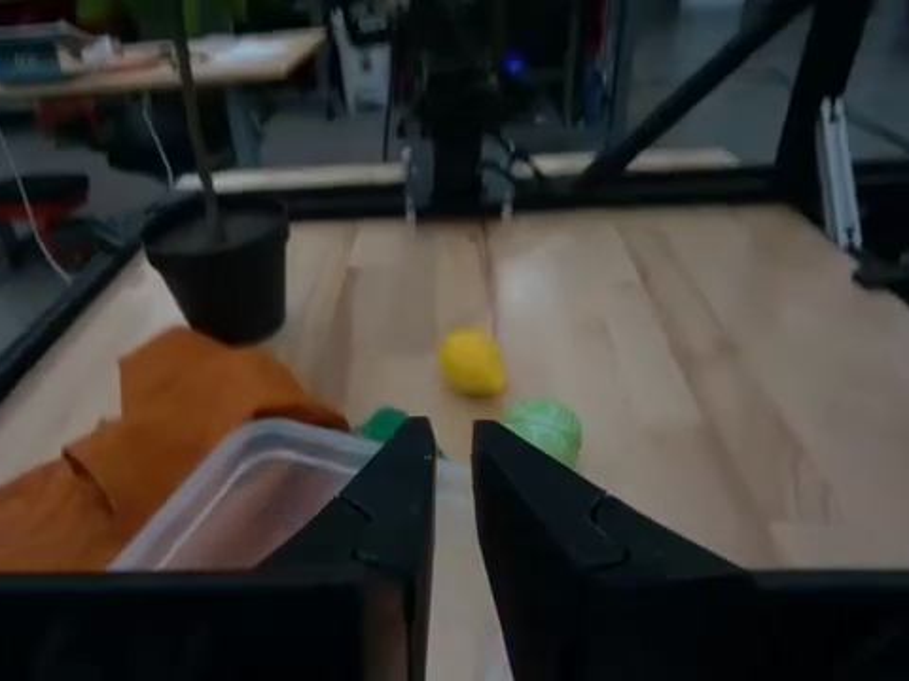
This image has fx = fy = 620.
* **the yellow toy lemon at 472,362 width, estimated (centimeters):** 4.1
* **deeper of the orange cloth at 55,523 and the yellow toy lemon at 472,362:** yellow toy lemon
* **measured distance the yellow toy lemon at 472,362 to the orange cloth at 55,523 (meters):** 0.276
